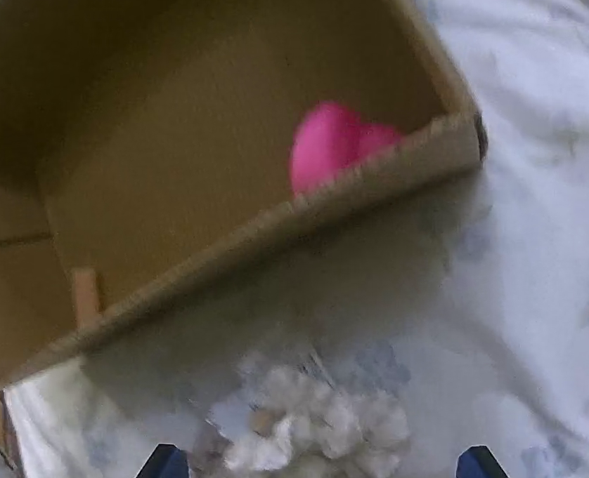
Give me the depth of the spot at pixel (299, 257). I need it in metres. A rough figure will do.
0.20 metres
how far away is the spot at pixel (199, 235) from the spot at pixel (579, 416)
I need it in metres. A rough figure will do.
0.19 metres
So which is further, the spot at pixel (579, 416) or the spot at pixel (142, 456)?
the spot at pixel (142, 456)
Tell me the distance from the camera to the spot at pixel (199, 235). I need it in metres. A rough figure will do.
0.23 metres
